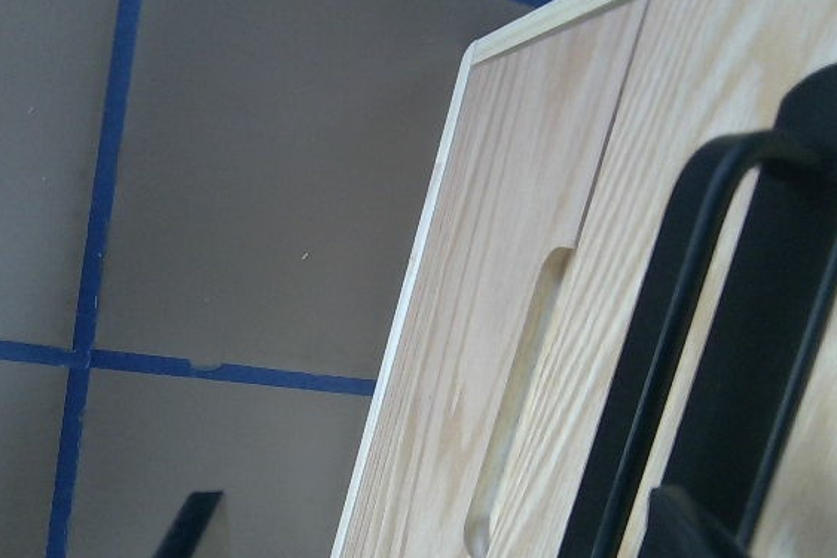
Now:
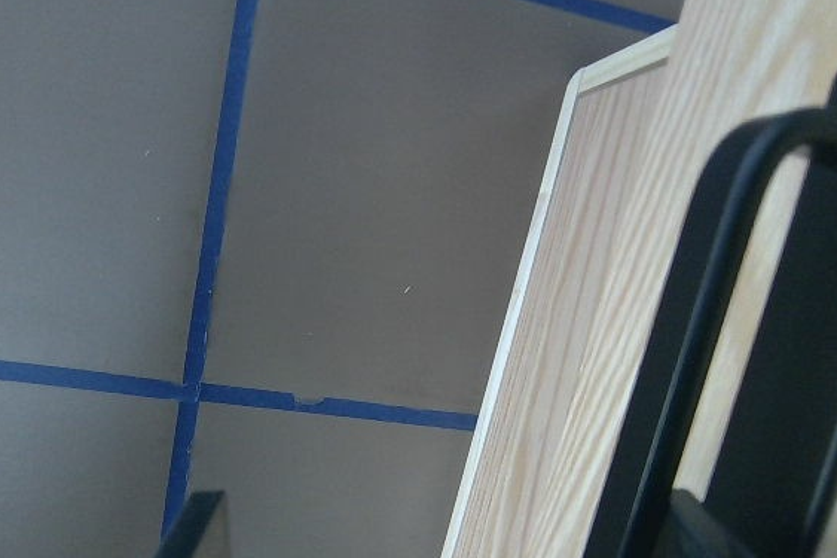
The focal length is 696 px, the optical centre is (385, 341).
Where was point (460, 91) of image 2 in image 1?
[356, 59]
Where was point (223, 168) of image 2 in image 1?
[112, 129]
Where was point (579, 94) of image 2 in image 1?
[472, 65]
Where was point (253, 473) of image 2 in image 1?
[148, 440]
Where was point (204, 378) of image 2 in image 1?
[95, 344]
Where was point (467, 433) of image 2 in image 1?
[364, 398]
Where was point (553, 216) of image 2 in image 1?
[446, 185]
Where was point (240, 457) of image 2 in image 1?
[134, 424]
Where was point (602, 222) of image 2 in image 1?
[488, 190]
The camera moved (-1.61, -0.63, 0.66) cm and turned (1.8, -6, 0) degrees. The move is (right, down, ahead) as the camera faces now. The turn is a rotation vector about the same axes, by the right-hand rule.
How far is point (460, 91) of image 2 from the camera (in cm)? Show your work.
Same point in image 1: (356, 59)
Lens distortion: small
Without the rotation = (356, 59) rotated by (-1.8, 6, 0) degrees = (429, 84)
Disparity in x = 429 - 460 = -31 px
Pixels from centre = 429 - 385 = 44 px
Depth = (focal length * move right - pixels from centre * move ahead) / disparity = (696 * (-1.61) - 44 * 0.66) / (-31) = (-1120.56 - 29.04) / (-31) = -1149.6 / (-31) = 37.1 cm
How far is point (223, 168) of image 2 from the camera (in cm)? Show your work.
Same point in image 1: (112, 129)
Lens distortion: small
Without the rotation = (112, 129) rotated by (-1.8, 6, 0) degrees = (195, 159)
Disparity in x = 195 - 223 = -28 px
Pixels from centre = 195 - 385 = -190 px
Depth = (focal length * move right - pixels from centre * move ahead) / disparity = (696 * (-1.61) - (-190) * 0.66) / (-28) = (-1120.56 - (-125.4)) / (-28) = -995.16 / (-28) = 35.5 cm
